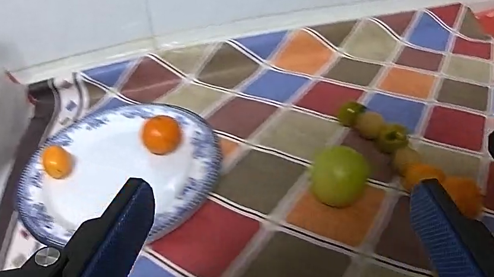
Question: Could the gripper sweep through the whole left half of the photo and hit the green apple?
Answer: no

Question: Of two statements, 'the green apple is left of the centre' and 'the green apple is right of the centre', which is true, the second or the first?
Answer: the second

